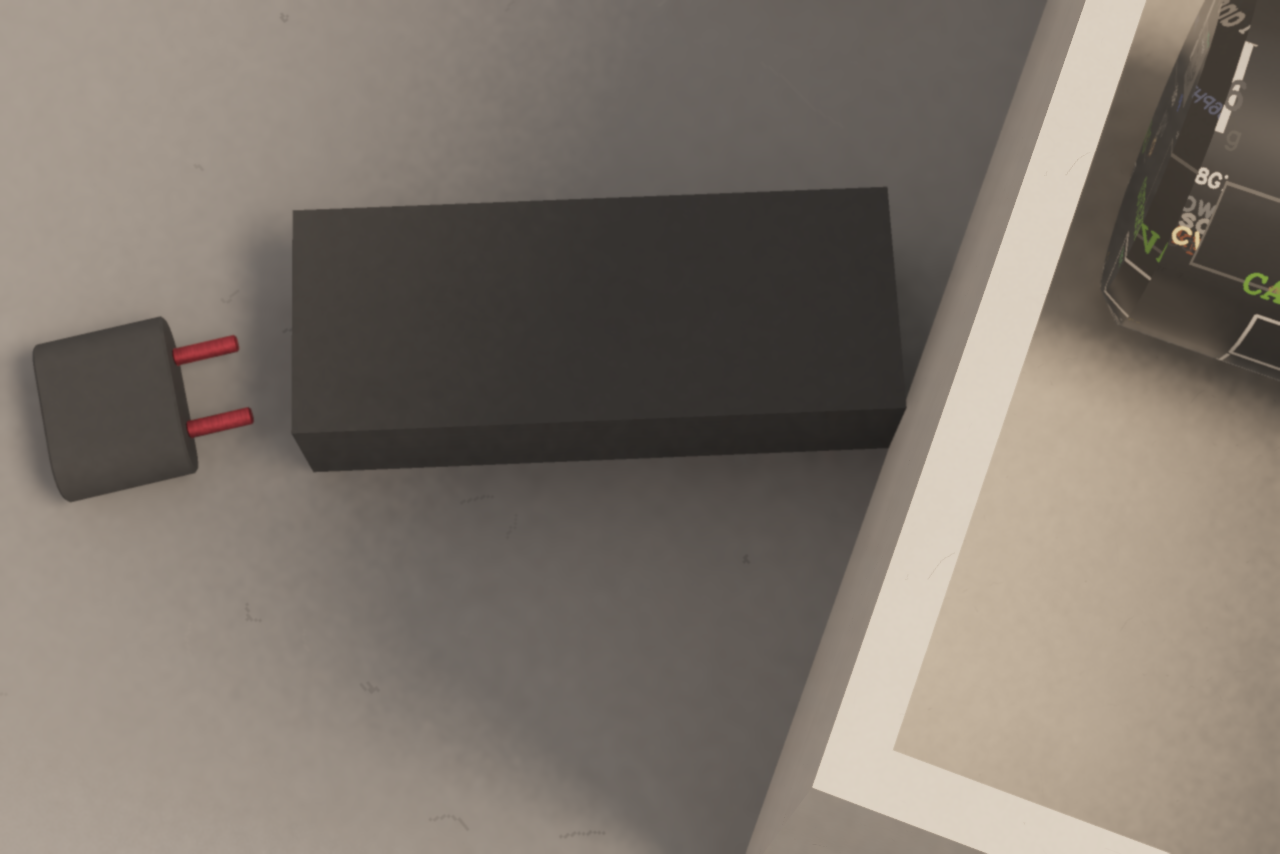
What's the distance from my viewpoint to the spot at pixel (x=1249, y=10)?
a) 163.7 centimeters
b) 43.0 centimeters
c) 83.9 centimeters
b
Distance of the block seen at (x=595, y=329) from the lens?
a) 46.7 centimeters
b) 21.5 centimeters
a
Find the distance between the plug seen at (x=123, y=407) and the camera.
a) 22.0 centimeters
b) 47.7 centimeters
b
Is it the case that the spot at pixel (x=701, y=808) lies farther from the camera than the spot at pixel (x=890, y=500)?
a) No
b) Yes
b
Please estimate how far the block seen at (x=595, y=329) lies from the plug seen at (x=123, y=407).
a) 7.8 centimeters
b) 11.4 centimeters
c) 5.3 centimeters
d) 3.6 centimeters
b
